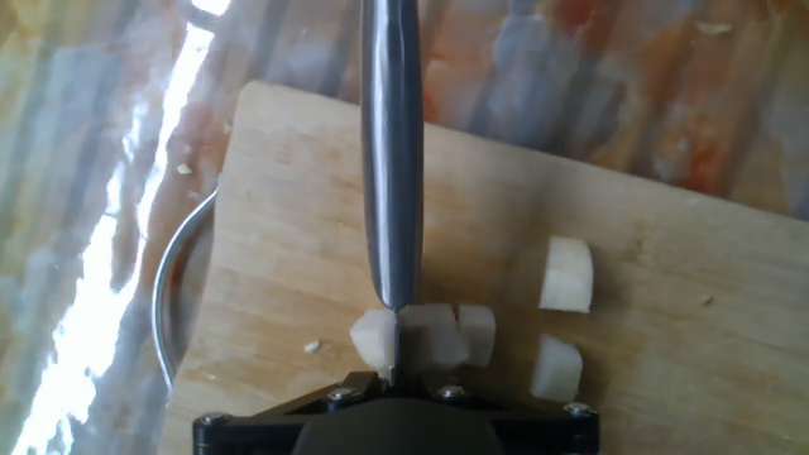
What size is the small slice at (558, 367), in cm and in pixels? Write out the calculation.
Real span ≈ 2.7 cm
Edges: (551, 399), (564, 343)
Span in pixels = √((564 − 551)² + (399 − 343)²) = 57 px
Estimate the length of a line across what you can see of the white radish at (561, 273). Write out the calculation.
Real span ≈ 2.0 cm
Edges: (545, 271), (592, 279)
Span in pixels = √((592 − 545)² + (279 − 271)²) = 48 px
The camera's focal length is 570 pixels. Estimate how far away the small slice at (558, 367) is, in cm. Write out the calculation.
Depth = focal length × real span / span in pixels = 570 × 2.7 / 57 = 27.0 cm
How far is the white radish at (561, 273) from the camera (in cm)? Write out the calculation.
Depth = focal length × real span / span in pixels = 570 × 2.0 / 48 = 23.8 cm
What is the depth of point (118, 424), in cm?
32.9
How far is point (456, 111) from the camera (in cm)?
29.0
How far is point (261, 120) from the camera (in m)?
0.286
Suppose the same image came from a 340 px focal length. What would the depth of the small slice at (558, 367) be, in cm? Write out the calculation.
Depth = focal length × real span / span in pixels = 340 × 2.7 / 57 = 16.1 cm
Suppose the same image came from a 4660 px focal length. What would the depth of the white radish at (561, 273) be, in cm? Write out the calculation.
Depth = focal length × real span / span in pixels = 4660 × 2.0 / 48 = 194.2 cm
